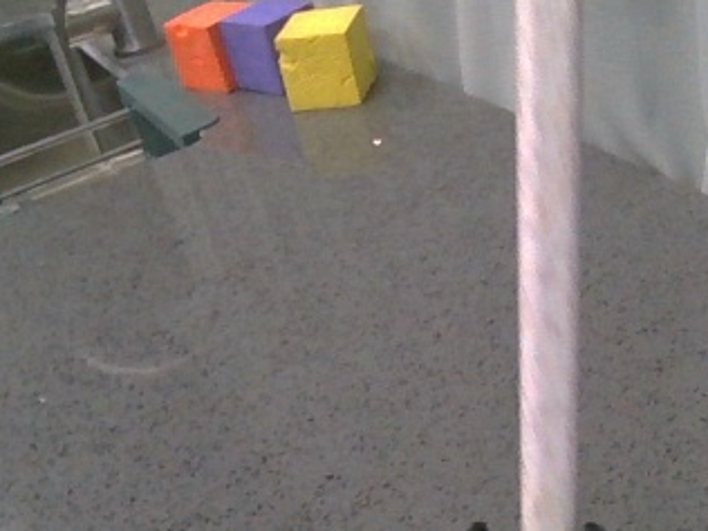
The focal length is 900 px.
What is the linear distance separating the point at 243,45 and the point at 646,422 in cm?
49.7

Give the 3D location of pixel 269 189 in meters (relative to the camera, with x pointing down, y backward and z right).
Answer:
(-0.051, -0.634, -0.057)

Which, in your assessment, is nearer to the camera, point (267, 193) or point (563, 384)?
point (563, 384)

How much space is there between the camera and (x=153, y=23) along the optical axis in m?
0.896

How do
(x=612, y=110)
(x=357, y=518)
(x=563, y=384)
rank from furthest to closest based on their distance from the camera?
(x=612, y=110) → (x=357, y=518) → (x=563, y=384)

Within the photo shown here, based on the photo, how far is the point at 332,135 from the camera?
2.277 feet

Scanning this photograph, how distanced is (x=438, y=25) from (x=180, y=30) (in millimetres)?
222

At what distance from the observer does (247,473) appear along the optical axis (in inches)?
15.34

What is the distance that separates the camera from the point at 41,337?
530mm

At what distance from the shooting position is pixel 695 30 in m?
0.472

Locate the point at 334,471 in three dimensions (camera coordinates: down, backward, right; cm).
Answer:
(8.8, -37.8, -0.8)

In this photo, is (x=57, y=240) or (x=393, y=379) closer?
(x=393, y=379)

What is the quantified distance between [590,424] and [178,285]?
0.275 metres

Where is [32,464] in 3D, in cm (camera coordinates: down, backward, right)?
(9.5, -43.1, -15.1)

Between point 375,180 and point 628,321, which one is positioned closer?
point 628,321

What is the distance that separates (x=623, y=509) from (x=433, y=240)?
0.231 m

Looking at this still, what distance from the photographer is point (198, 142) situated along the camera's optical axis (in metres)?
0.750

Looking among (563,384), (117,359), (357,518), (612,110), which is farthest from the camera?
(612,110)

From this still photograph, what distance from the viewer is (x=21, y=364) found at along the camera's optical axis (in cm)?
51.1

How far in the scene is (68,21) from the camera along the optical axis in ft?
2.874

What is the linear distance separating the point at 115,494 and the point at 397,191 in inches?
10.90

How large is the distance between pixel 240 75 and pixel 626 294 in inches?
16.88

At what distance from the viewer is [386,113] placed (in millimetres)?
708
